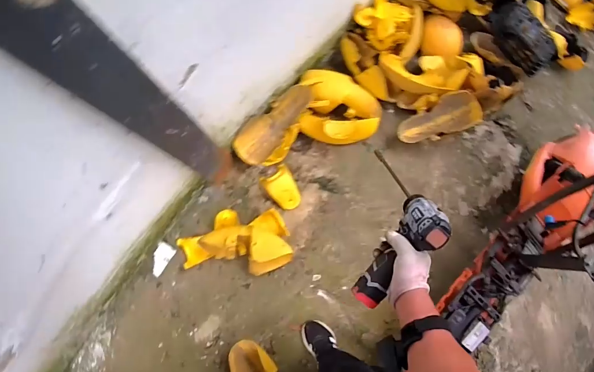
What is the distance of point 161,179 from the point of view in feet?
3.306

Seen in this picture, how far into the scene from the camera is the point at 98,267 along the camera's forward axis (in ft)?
3.413

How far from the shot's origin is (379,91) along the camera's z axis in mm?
1271

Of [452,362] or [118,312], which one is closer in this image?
[452,362]

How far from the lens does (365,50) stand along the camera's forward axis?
1297 mm

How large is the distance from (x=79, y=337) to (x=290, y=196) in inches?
42.43

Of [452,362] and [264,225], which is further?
[264,225]

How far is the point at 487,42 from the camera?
1242mm

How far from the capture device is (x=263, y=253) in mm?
1181

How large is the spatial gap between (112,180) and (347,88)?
2.858ft

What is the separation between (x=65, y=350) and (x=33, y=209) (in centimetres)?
95.1

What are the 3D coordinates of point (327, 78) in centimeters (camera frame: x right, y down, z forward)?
(11.1, -40.0, 127.8)

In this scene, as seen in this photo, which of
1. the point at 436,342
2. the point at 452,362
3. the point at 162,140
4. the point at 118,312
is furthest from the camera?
the point at 118,312

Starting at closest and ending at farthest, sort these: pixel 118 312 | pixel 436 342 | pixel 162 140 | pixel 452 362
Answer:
pixel 452 362, pixel 436 342, pixel 162 140, pixel 118 312

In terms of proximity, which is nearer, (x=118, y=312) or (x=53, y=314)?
(x=53, y=314)

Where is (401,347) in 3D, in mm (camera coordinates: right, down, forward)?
(145, 219, 437)

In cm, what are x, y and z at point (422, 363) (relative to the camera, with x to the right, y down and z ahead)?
(16.0, 22.0, 38.7)

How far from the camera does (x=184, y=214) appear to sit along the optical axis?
4.376 ft

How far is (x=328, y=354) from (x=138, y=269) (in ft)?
2.592

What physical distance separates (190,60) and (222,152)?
1.714ft

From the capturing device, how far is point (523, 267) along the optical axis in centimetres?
98.2

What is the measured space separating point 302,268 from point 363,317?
11.76 inches

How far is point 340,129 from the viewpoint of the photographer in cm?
127.1
